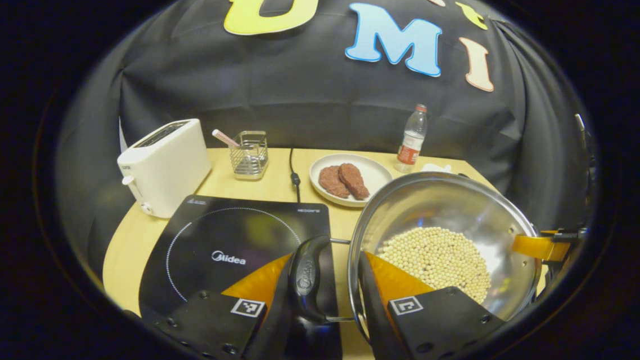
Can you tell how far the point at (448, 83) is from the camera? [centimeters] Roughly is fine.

47 cm

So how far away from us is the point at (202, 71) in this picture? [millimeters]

395 mm

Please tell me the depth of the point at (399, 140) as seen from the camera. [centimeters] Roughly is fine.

62 cm

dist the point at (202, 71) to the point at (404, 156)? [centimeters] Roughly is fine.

73 cm

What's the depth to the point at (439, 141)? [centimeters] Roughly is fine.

61 cm

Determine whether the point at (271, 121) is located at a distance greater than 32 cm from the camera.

Yep

